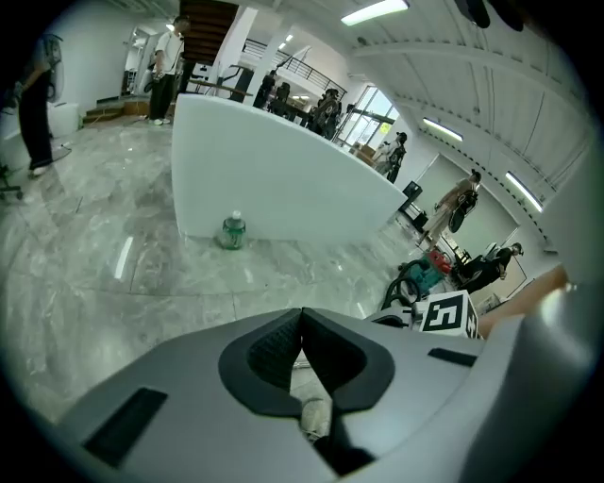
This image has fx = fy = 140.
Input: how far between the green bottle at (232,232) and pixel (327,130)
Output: Roughly 329.2 centimeters.
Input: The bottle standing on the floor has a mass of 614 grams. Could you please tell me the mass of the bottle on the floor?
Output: The bottle on the floor has a mass of 614 grams.
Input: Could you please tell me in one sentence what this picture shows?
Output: It shows a wide, fisheye view over a gripper into a bright indoor space, with a bottle on the floor and several people in the background.
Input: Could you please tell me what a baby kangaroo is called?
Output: A baby kangaroo is called a joey.
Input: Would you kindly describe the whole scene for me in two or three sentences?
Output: This is a large indoor room with a shiny, marble-like floor and long lights on the ceiling. A bottle stands on the floor in front of a big white panel, and several people are standing around the room. A gripper fills the foreground, and a cube with a printed marker pattern sits to its right.
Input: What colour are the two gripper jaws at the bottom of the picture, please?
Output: The gripper jaws are black.
